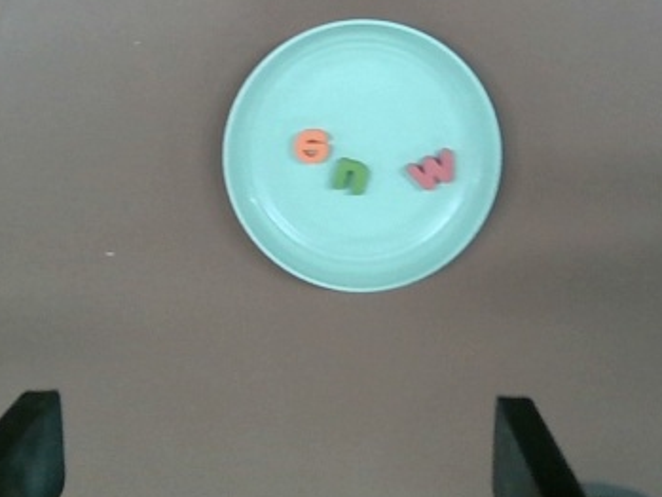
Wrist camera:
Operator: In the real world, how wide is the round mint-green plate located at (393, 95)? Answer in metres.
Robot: 0.197 metres
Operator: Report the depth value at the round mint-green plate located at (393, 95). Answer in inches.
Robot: 21.2 inches
